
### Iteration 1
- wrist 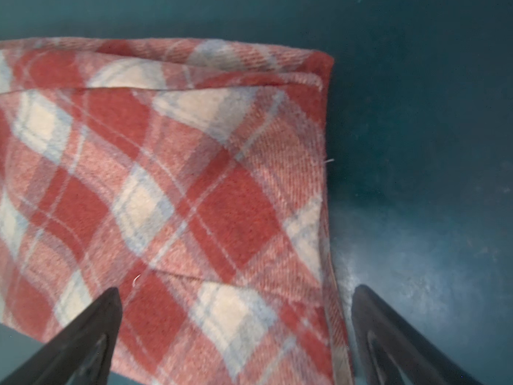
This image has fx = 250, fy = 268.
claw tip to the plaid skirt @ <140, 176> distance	9.4 centimeters

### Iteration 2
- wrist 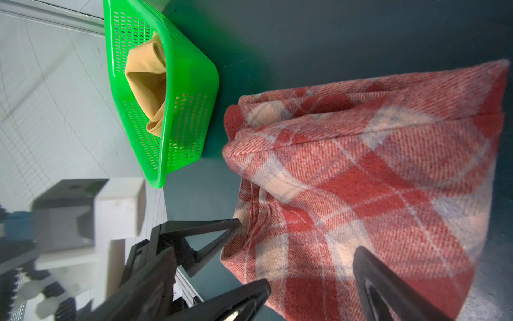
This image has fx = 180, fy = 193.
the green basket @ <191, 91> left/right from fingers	left: 10.1 centimeters
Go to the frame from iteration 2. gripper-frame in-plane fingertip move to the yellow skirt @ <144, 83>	left: 16.4 centimeters and up: 5.8 centimeters
